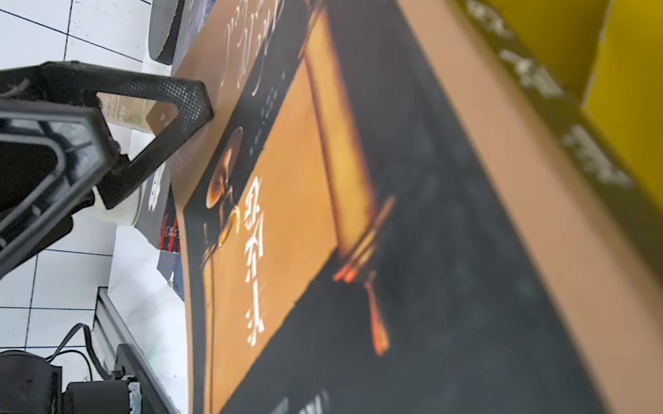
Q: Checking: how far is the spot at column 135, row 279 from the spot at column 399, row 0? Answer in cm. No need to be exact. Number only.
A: 49
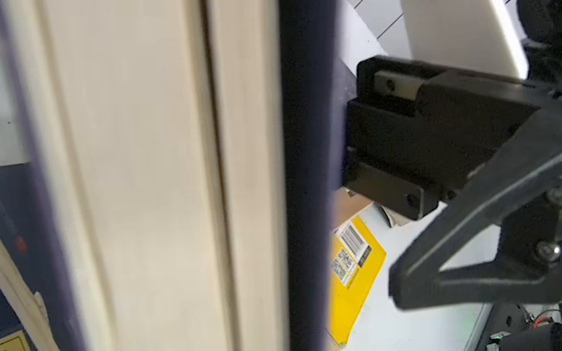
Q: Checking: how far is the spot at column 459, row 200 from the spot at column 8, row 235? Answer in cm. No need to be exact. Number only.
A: 19
